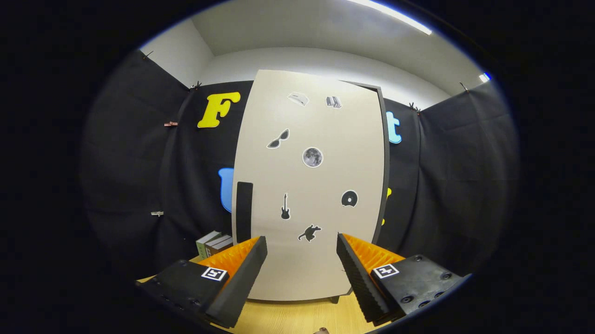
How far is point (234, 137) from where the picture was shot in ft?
2.687

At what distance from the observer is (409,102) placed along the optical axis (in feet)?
3.007

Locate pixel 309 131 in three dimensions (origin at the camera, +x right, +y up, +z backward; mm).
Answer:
(19, 102, -317)

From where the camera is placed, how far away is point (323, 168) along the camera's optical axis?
31.9cm

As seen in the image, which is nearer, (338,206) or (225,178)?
(338,206)

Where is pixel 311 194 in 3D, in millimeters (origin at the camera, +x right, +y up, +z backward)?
(21, -51, -312)

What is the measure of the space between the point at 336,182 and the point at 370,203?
0.362ft

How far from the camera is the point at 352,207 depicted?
32.5 centimetres

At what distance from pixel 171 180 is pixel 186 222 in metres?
0.344

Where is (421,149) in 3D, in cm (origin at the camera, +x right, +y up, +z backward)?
(90.3, 20.2, -86.3)

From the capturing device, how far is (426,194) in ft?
2.602

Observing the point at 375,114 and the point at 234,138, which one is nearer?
the point at 375,114

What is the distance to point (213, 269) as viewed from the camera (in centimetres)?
6.5

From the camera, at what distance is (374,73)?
3.075 feet

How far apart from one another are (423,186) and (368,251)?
1.097 metres

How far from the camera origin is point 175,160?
0.761 metres

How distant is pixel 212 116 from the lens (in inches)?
31.98

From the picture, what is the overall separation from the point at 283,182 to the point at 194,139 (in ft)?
2.856

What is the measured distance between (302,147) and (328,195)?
12.8 centimetres

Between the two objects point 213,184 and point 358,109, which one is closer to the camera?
point 358,109

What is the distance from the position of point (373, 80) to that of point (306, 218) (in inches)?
51.75
